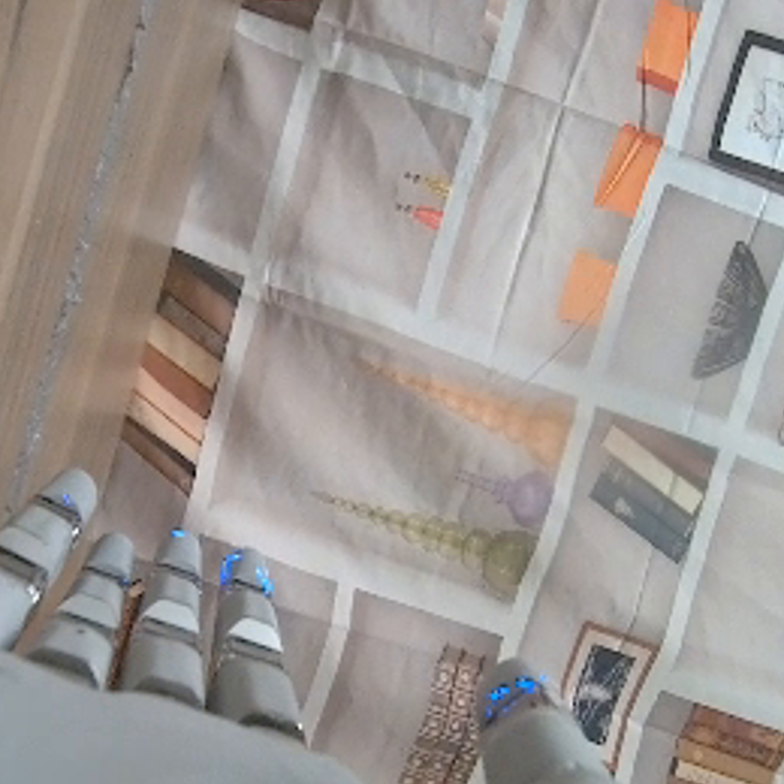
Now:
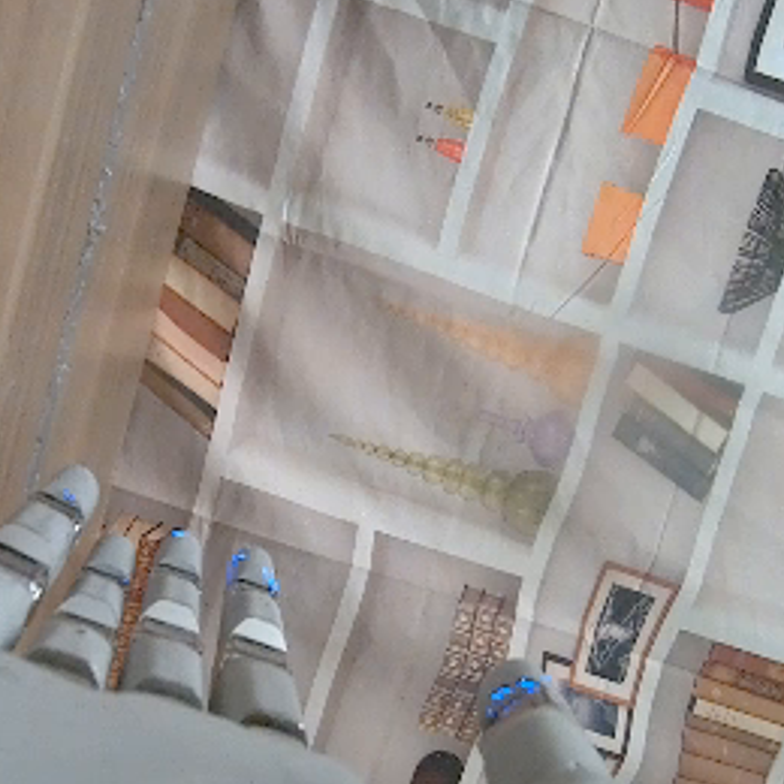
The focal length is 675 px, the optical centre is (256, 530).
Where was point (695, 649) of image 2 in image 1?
[675, 711]
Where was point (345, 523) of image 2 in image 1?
[324, 580]
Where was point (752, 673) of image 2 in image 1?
[734, 736]
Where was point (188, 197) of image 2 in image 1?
[170, 258]
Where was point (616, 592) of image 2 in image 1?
[597, 652]
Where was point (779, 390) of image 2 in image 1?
[752, 454]
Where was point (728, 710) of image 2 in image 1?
[711, 773]
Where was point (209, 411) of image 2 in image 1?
[189, 468]
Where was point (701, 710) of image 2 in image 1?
[683, 772]
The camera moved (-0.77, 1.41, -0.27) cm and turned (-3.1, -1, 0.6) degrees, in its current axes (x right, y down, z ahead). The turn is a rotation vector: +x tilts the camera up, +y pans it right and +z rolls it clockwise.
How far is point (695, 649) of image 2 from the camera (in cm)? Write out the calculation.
Match in image 1: (675, 711)
Lens distortion: small, but non-square pixels can throw off triangulation
Depth ≈ 62.9 cm
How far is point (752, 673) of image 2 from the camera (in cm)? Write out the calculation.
Match in image 1: (734, 736)
Lens distortion: small, but non-square pixels can throw off triangulation
Depth ≈ 63.4 cm
